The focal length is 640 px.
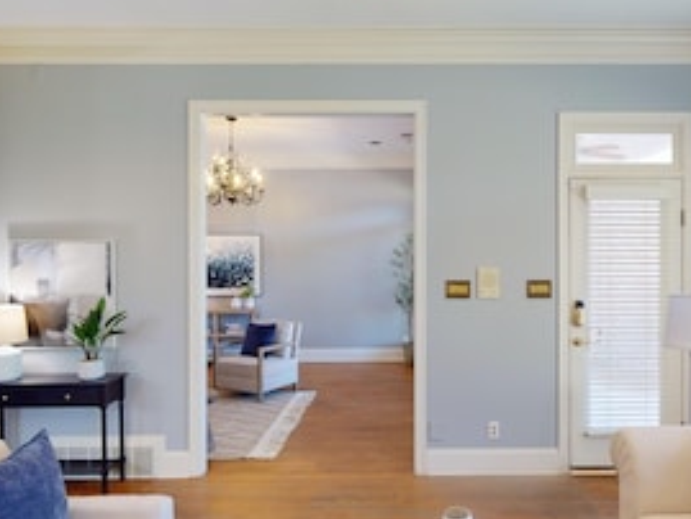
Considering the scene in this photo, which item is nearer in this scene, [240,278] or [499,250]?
[499,250]

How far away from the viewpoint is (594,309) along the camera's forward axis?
13.6 ft

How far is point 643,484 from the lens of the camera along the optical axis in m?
2.27

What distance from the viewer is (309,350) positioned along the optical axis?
371 inches

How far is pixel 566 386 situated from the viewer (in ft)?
13.5

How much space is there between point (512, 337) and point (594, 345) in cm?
56

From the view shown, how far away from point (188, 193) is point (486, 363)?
7.41ft

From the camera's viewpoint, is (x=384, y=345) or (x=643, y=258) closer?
(x=643, y=258)

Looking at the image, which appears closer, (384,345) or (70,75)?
(70,75)

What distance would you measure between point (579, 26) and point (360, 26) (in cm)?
137

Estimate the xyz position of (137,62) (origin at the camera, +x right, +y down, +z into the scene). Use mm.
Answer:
(-1313, -1248, 4372)

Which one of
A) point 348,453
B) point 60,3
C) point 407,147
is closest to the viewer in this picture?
point 60,3

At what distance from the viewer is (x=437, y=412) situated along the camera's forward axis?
4163 mm

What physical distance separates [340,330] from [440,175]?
5475 mm

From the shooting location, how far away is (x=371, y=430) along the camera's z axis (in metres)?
5.39

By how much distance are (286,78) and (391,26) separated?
752mm

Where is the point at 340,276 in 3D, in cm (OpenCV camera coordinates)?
(-2, 28, 949)

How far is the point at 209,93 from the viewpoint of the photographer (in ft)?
14.2

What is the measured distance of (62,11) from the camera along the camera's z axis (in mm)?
4027

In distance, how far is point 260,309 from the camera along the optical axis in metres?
9.46

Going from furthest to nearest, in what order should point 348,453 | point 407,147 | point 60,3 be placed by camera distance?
1. point 407,147
2. point 348,453
3. point 60,3

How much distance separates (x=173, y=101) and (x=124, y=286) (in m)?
1.25

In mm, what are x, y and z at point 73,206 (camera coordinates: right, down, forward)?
(-1749, -323, 4381)
